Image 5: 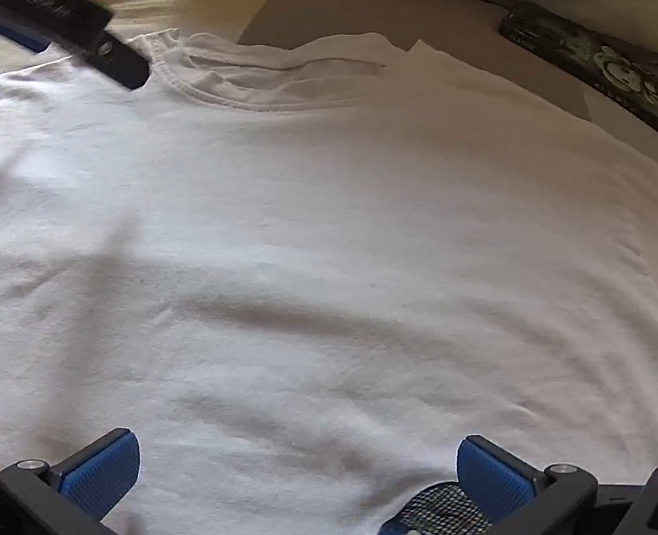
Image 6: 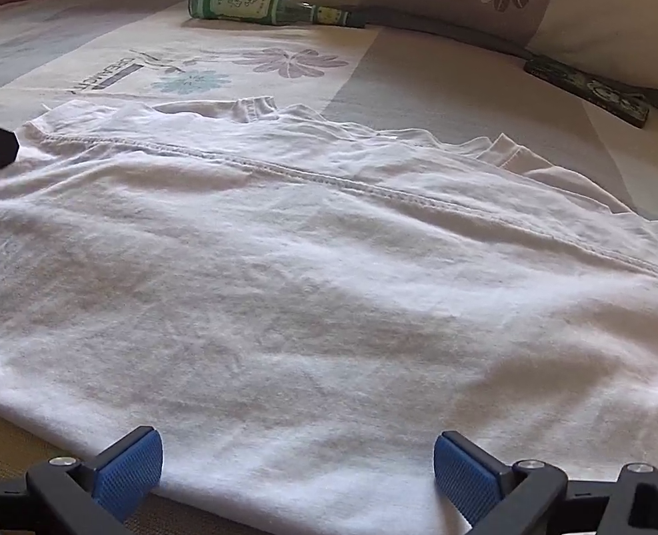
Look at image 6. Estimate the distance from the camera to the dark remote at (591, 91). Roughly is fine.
Its depth is about 51 cm.
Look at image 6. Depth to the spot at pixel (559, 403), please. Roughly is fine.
About 17 cm.
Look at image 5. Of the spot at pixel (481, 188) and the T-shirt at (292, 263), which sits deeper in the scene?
Probably the spot at pixel (481, 188).
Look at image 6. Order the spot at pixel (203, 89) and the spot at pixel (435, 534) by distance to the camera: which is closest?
The spot at pixel (435, 534) is nearer.
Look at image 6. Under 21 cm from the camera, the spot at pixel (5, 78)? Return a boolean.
false
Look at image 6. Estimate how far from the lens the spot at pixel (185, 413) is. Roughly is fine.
Close to 16 cm.
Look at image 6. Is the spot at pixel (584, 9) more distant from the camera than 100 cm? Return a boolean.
false
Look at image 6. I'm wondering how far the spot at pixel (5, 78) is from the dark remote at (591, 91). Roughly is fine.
Just about 68 cm.
